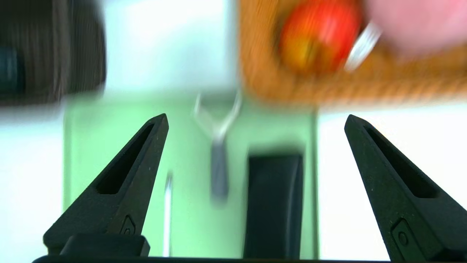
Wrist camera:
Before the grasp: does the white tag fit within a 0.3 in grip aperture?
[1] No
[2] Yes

1

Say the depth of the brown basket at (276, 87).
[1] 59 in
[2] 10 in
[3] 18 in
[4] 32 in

2

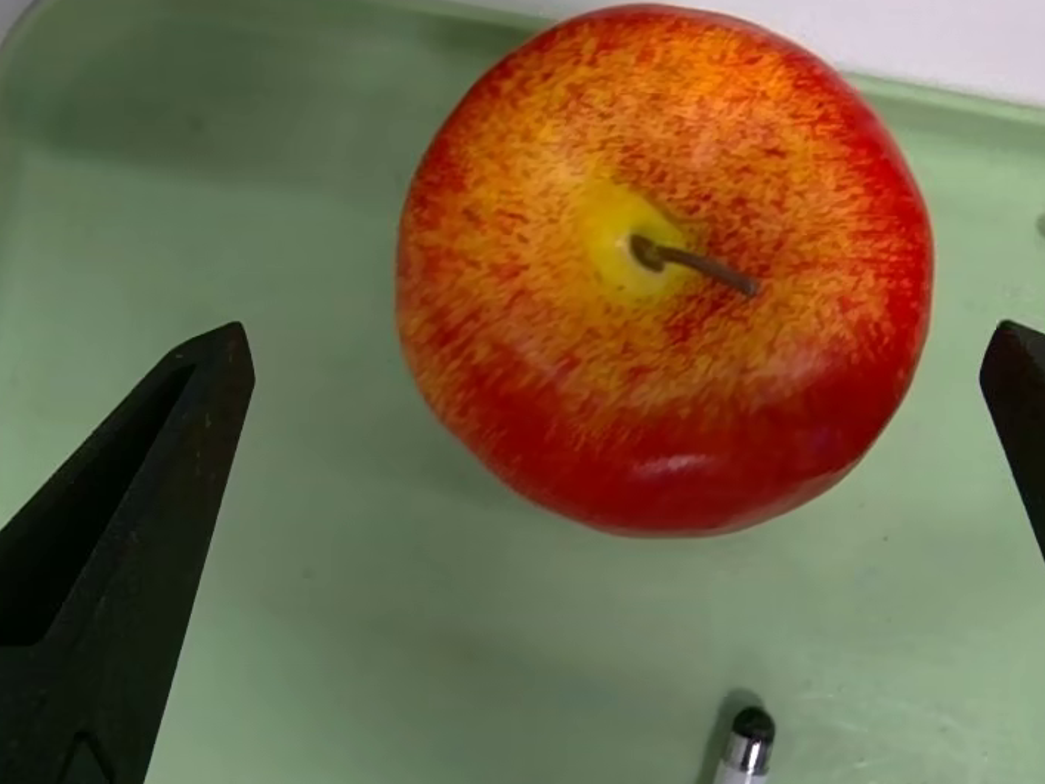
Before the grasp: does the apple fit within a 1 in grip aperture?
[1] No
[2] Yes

1

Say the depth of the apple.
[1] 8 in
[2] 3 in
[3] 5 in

3

